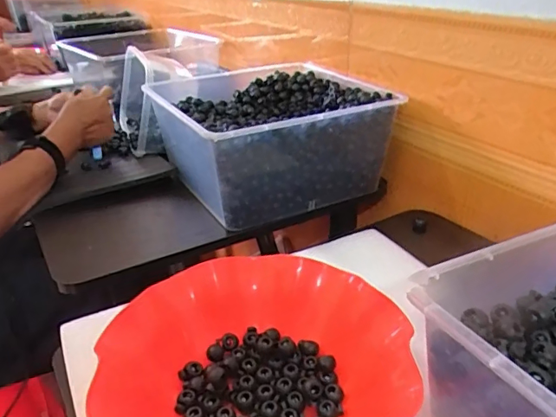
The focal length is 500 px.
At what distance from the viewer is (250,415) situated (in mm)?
382

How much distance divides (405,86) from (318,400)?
474mm

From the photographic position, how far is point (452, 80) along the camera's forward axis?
63.3 centimetres

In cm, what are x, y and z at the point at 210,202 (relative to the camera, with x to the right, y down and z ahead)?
(-9.3, -0.9, 68.4)

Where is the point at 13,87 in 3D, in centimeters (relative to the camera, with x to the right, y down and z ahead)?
(-66.4, -30.3, 126.1)

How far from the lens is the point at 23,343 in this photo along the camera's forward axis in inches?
32.07

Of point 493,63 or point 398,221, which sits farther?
point 398,221

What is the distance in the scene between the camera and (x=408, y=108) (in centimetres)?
69.5

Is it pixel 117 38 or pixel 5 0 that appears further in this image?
pixel 5 0

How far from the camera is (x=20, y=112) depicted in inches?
36.62

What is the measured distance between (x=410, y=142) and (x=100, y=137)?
0.510 metres

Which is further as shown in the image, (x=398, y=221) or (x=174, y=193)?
(x=174, y=193)

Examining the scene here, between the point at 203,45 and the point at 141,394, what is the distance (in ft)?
2.996

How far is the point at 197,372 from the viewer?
0.415 metres

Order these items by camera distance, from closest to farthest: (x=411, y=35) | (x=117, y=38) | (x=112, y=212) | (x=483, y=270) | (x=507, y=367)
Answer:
(x=507, y=367) → (x=483, y=270) → (x=411, y=35) → (x=112, y=212) → (x=117, y=38)

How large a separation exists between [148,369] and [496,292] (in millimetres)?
267

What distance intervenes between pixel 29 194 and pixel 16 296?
0.639 ft

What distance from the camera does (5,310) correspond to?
30.49 inches

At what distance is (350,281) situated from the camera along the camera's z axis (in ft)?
1.429

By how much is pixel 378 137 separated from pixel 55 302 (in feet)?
1.834

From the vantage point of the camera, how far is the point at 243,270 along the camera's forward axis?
1.610 ft

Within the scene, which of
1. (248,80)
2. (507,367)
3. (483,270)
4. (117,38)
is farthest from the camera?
(117,38)

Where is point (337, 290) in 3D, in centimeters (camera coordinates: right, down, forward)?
(5.2, 7.2, 44.3)
